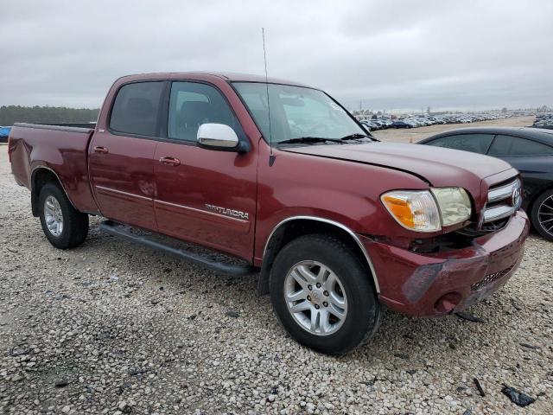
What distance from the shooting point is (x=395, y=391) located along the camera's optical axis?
2641 millimetres

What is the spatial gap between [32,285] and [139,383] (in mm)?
2118

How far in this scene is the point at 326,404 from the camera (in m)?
2.52

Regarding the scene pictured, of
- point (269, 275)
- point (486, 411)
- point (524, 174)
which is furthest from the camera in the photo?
point (524, 174)

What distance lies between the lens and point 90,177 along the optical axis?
447cm

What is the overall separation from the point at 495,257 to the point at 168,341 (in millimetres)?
2315

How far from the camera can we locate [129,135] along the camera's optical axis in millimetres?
4129

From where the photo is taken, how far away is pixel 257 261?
327 cm

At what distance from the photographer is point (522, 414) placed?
2426 millimetres

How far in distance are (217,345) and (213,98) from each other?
1959 mm

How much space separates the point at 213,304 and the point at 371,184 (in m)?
1.91

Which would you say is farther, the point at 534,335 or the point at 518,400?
the point at 534,335

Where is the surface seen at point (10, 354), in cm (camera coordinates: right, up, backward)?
(-182, -101, -295)

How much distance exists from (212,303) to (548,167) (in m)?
4.78

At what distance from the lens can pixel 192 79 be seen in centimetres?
376

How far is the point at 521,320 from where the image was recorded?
3.50 metres

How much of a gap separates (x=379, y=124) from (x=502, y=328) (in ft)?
193

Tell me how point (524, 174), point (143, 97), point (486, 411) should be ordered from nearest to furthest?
1. point (486, 411)
2. point (143, 97)
3. point (524, 174)

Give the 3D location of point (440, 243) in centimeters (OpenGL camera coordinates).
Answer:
(99, -22, -261)

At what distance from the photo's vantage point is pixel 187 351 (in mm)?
3043

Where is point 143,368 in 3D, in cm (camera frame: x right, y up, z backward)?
(-88, -106, -283)

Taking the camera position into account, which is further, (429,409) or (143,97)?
(143,97)
